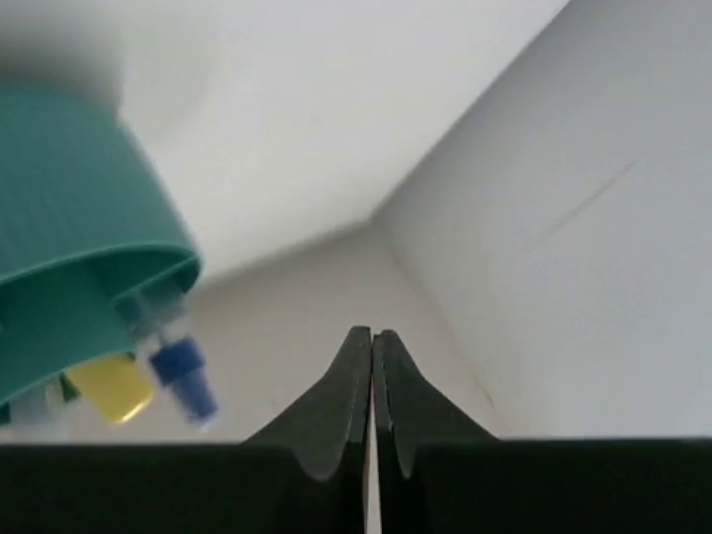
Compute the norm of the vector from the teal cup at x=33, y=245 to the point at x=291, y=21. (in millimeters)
184
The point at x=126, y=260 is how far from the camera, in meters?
0.263
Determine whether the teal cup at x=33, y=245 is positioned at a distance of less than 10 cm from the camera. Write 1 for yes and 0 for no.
0
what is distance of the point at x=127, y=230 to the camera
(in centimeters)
22.2
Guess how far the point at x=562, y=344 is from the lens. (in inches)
27.4
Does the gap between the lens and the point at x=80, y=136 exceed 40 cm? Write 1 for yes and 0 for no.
0
